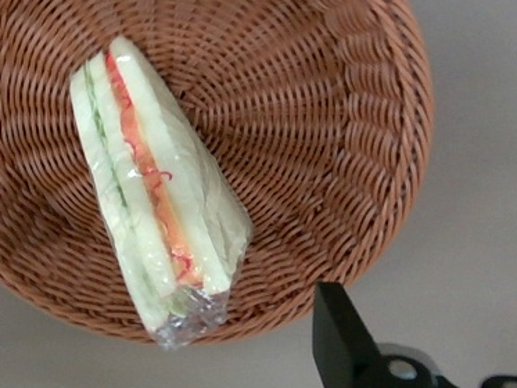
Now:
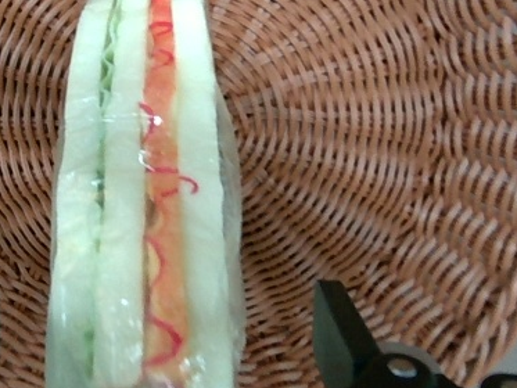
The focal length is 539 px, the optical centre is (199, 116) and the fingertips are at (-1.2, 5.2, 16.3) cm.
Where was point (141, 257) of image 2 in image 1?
[155, 226]
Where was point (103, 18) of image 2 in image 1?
[83, 89]
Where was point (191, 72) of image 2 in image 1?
[144, 106]
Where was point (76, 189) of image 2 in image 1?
[110, 202]
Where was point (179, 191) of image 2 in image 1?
[162, 182]
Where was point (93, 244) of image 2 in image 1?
[129, 229]
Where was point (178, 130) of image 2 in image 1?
[149, 146]
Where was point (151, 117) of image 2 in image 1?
[132, 144]
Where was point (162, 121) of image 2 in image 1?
[139, 144]
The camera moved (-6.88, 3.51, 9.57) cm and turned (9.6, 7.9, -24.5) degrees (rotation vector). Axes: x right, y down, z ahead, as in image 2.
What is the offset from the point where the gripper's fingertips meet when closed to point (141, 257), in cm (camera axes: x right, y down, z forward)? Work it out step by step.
In image 1: (155, 226)
Lens distortion: small
Without the rotation = (155, 226) rotated by (-9.6, -7.9, 24.5) degrees = (12, 279)
Shift in x = 12 − 141 = -129 px
Pixels from centre = 12 − 199 = -187 px
Depth = (focal length × move right − pixels from centre × move ahead) ÷ shift = (539 × (-6.88) − (-187) × 9.57) ÷ (-129) = (-3708.32 − (-1789.59)) ÷ (-129) = -1918.73 ÷ (-129) = 14.9 cm
Right of the camera = (x − centre x) × depth ÷ focal length = (141 − 199) × 14.9 ÷ 539 = -1.6 cm
Down from the camera = (y − centre y) × depth ÷ focal length = (257 − 116) × 14.9 ÷ 539 = 3.9 cm
From the fingertips = (right, down, depth) − fingertips = (-1.6, 3.9, 14.9) − (-1.2, 5.2, 16.3) = (-0.4, -1.3, -1.4) cm
Would closing now pinch that exact spot? maybe
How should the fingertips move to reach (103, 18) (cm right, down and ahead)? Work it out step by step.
In image 1: (83, 89)
Lens distortion: small
Without the rotation = (83, 89) rotated by (-9.6, -7.9, 24.5) degrees = (8, 114)
Shift in y = 114 − 18 = 96 px
Pixels from centre = 114 − 116 = -2 px
Depth = (focal length × move down − pixels from centre × move ahead) ÷ shift = (539 × 3.51 − (-2) × 9.57) ÷ 96 = (1891.89 − (-19.14)) ÷ 96 = 1911.03 ÷ 96 = 19.9 cm
Right of the camera = (x − centre x) × depth ÷ focal length = (103 − 199) × 19.9 ÷ 539 = -3.5 cm
Down from the camera = (y − centre y) × depth ÷ focal length = (18 − 116) × 19.9 ÷ 539 = -3.6 cm
From the fingertips = (right, down, depth) − fingertips = (-3.5, -3.6, 19.9) − (-1.2, 5.2, 16.3) = (-2.3, -8.8, 3.6) cm
Would closing now pinch that exact spot? no
